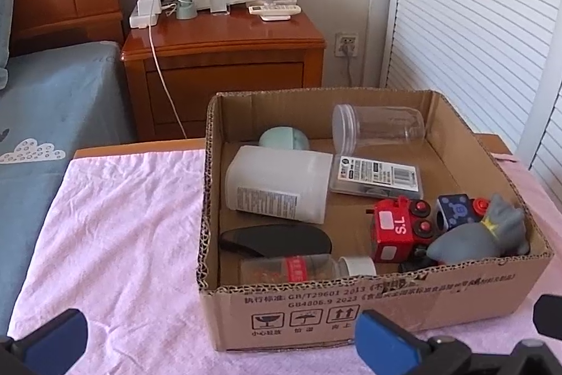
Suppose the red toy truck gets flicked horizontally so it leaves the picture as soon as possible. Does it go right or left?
right

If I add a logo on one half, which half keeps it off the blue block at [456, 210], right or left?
left

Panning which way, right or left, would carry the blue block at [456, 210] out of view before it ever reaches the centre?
left

